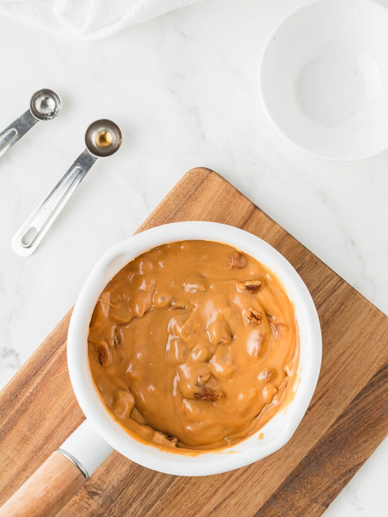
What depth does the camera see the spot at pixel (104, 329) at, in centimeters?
50.3 cm
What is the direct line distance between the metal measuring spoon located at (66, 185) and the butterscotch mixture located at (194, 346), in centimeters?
15.5 cm
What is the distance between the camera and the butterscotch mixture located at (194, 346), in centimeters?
51.1 cm
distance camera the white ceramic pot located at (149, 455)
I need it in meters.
0.484 m
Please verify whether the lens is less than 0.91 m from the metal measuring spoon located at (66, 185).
yes
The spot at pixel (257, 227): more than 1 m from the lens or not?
no
